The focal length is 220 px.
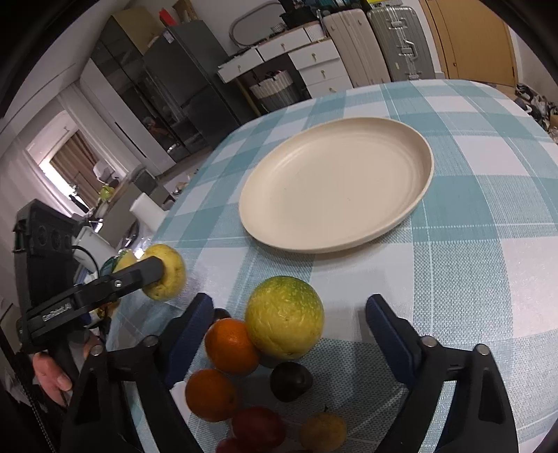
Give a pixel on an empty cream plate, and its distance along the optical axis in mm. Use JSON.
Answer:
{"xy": [334, 188], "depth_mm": 200}

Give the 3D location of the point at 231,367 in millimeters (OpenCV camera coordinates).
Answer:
(-35, 76, 109)

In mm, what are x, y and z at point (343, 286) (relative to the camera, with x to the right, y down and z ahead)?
(38, 31, 143)

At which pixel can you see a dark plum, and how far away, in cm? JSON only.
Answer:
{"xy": [291, 381], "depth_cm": 10.2}

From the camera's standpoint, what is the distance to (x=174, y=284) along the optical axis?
145mm

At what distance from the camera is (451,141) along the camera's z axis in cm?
17.0

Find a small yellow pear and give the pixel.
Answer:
(322, 430)

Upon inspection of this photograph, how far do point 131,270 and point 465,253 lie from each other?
0.756ft

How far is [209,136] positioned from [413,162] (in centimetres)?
246.3

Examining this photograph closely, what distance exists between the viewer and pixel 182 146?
2.498 metres

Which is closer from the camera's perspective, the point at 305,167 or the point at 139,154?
the point at 305,167

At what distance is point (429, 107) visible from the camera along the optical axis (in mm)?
225

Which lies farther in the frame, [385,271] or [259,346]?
[385,271]

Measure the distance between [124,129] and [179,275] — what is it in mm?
3640

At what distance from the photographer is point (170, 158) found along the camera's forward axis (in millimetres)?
2679

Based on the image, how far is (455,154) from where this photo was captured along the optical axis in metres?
0.158

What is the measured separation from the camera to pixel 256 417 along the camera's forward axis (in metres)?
0.093

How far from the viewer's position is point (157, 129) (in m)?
2.240

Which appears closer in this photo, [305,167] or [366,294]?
[366,294]

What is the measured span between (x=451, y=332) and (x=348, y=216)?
0.395 feet
